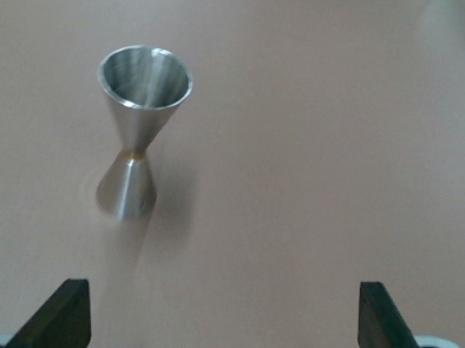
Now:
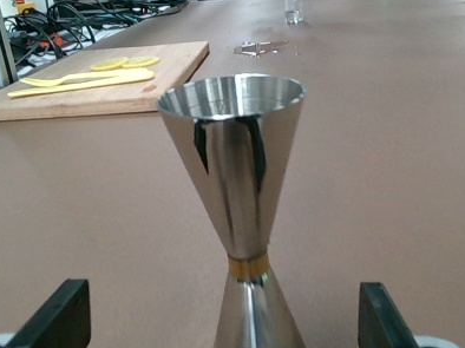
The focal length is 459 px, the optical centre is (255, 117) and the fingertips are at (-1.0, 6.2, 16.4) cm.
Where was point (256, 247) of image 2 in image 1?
[139, 148]
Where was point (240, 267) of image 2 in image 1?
[128, 153]
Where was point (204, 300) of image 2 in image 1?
[100, 143]
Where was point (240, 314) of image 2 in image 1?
[122, 173]
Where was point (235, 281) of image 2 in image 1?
[123, 160]
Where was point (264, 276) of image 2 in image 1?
[141, 160]
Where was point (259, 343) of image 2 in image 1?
[128, 192]
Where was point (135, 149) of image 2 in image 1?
out of view
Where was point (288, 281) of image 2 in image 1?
[158, 144]
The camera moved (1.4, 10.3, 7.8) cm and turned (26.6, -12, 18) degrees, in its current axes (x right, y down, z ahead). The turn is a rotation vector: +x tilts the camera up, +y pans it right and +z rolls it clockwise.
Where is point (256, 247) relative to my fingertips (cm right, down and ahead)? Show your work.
Match in image 1: (139, 148)
Lens distortion: small
With the camera's turn undone = (139, 148) rotated by (-26.6, 12, -18) degrees = (281, 405)
Parallax in y = 405 - 247 = 158 px
Pixels from centre = 405 - 117 = 288 px
Depth = (focal length * move down - pixels from centre * move ahead) / parallax = (459 * 10.3 - 288 * 7.8) / 158 = (4727.7 - 2246.4) / 158 = 2481.3 / 158 = 15.7 cm
Right of the camera = (x - centre x) * depth / focal length = (256 - 255) * 15.7 / 459 = 0.0 cm
Down from the camera = (y - centre y) * depth / focal length = (247 - 117) * 15.7 / 459 = 4.4 cm
Offset = (right, down, depth) - fingertips = (0.0, 4.4, 15.7) - (-1.0, 6.2, 16.4) = (1.0, -1.8, -0.7) cm
Would closing now pinch that exact spot? maybe
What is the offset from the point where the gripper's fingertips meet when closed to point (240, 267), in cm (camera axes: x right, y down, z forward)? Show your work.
Match in image 1: (128, 153)
Lens distortion: small
With the camera's turn undone = (128, 153) rotated by (-26.6, 12, -18) degrees = (271, 415)
Parallax in y = 415 - 267 = 148 px
Pixels from centre = 415 - 117 = 298 px
Depth = (focal length * move down - pixels from centre * move ahead) / parallax = (459 * 10.3 - 298 * 7.8) / 148 = (4727.7 - 2324.4) / 148 = 2403.3 / 148 = 16.2 cm
Right of the camera = (x - centre x) * depth / focal length = (240 - 255) * 16.2 / 459 = -0.5 cm
Down from the camera = (y - centre y) * depth / focal length = (267 - 117) * 16.2 / 459 = 5.3 cm
Offset = (right, down, depth) - fingertips = (-0.5, 5.3, 16.2) - (-1.0, 6.2, 16.4) = (0.5, -0.9, -0.2) cm
Would closing now pinch that exact spot? yes
